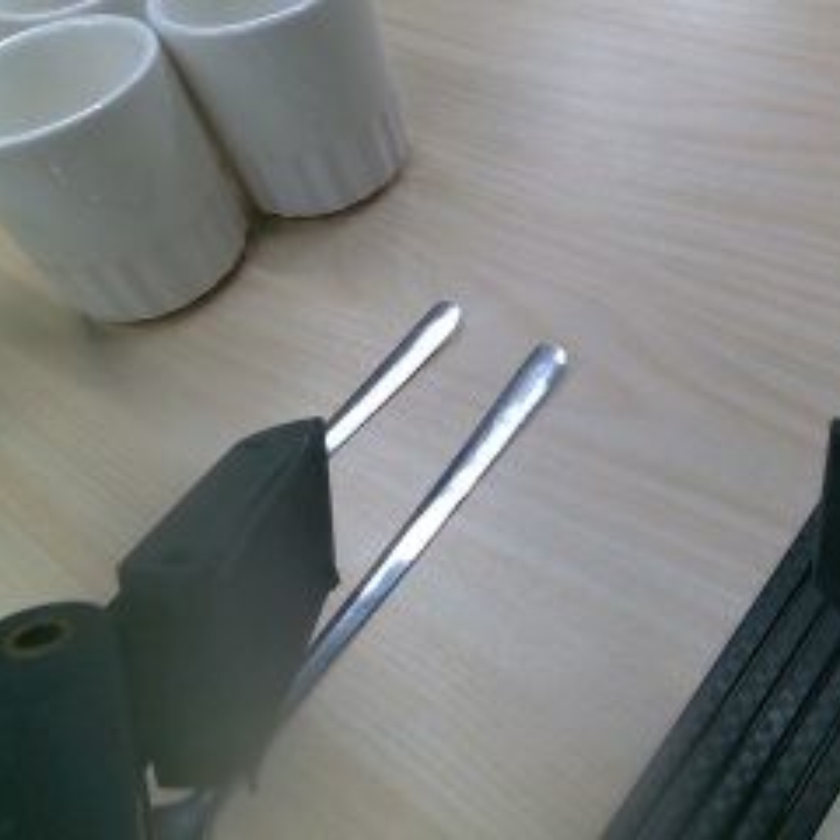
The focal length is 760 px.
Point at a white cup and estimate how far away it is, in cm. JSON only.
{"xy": [71, 183], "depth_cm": 19.3}
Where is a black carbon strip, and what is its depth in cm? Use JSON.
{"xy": [775, 726], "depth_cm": 14.3}
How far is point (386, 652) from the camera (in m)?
0.165
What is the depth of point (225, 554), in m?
0.069
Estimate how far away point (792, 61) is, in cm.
27.2
